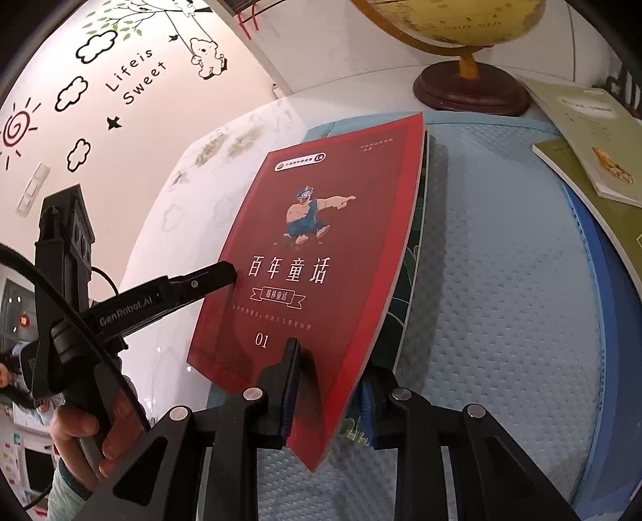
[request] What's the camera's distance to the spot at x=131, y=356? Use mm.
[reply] 270 mm
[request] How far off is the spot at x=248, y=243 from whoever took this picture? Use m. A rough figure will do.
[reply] 0.19 m
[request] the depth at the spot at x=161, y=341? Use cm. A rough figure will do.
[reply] 24 cm
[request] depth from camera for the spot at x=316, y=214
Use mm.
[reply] 158 mm
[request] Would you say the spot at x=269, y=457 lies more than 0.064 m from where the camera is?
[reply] Yes
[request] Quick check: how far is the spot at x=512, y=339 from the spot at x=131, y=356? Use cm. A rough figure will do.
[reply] 42 cm
